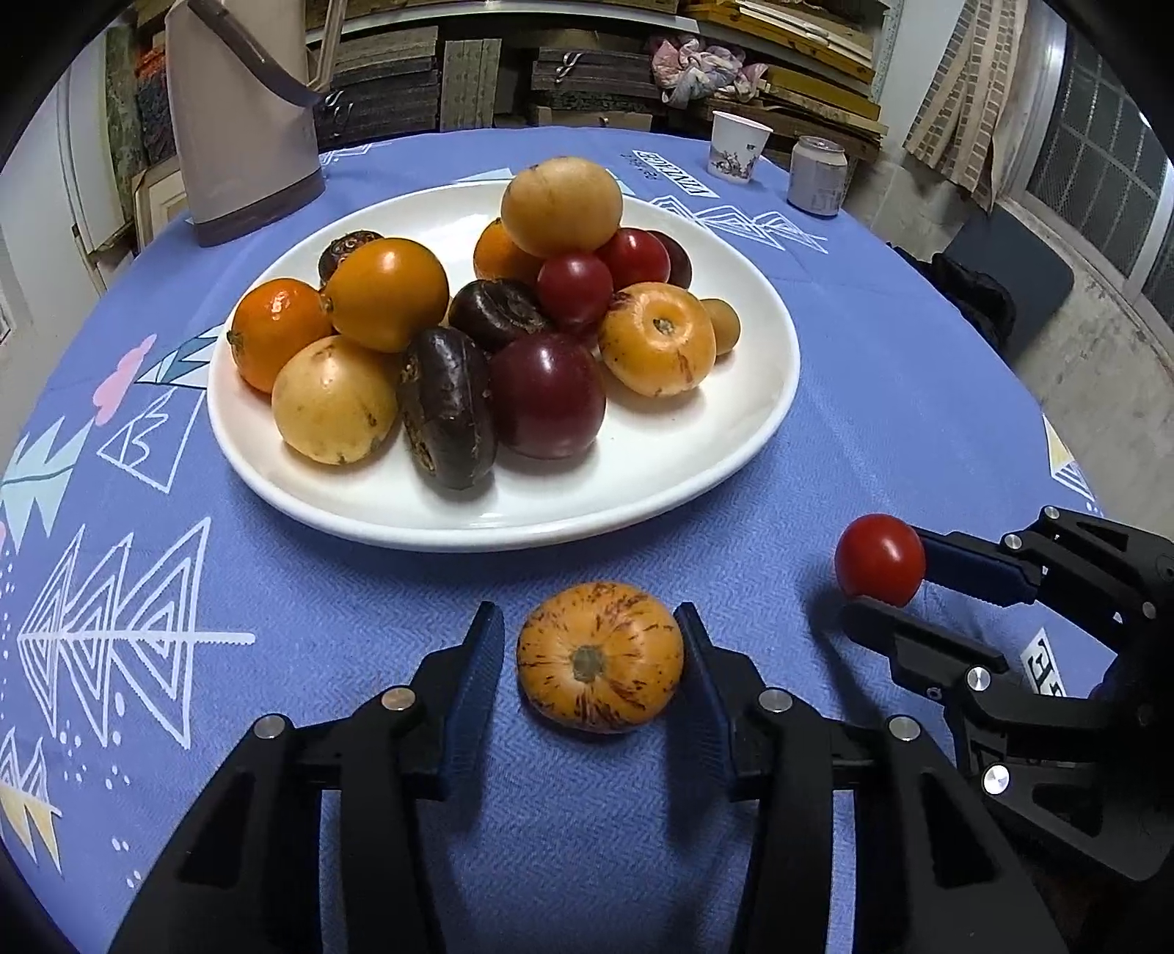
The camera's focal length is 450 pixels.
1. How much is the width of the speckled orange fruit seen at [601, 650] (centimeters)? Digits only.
4.0
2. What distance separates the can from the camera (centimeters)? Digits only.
36.6
